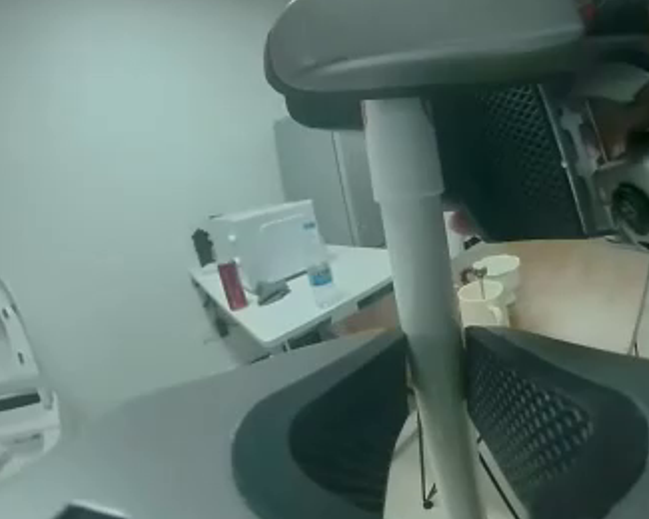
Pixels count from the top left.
* **estimated depth of the point at (344,326):** 0.74 m
* **estimated depth of the pole at (402,206):** 0.08 m
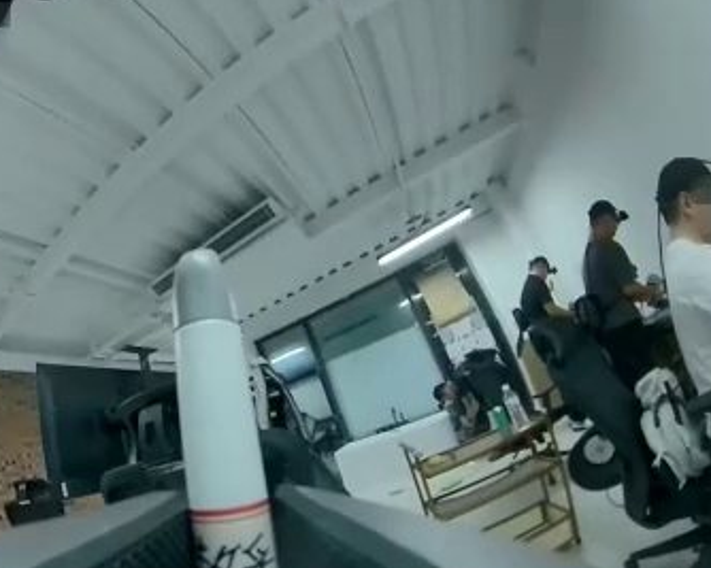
* **estimated depth of the point at (265,130):** 2.09 m
* **estimated depth of the point at (450,515):** 1.28 m
